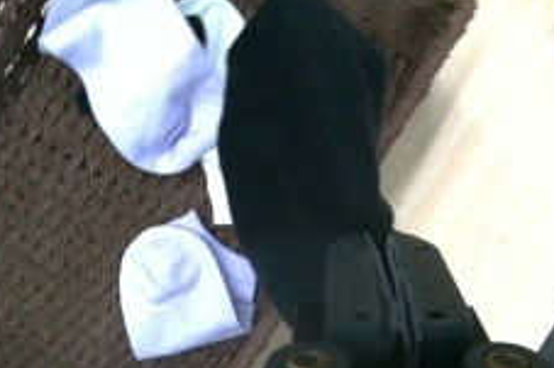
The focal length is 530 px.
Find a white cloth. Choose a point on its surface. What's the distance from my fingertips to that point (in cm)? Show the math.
Where the fingertips would meet: at (372, 279), depth ≈ 11.4 cm
White cloth: at (184, 279), depth ≈ 36.7 cm
Ahead = object depth - fingertip depth = 36.7 - 11.4 = 25.3 cm
Right of the fingertips ≈ -10.9 cm
Down from the fingertips ≈ 1.7 cm
Total distance = √(ahead² + right² + down²) = √(25.3² + (-10.9)² + 1.7²) = 27.6 cm
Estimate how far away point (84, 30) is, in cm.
31.3
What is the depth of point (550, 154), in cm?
39.6
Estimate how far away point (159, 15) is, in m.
0.31
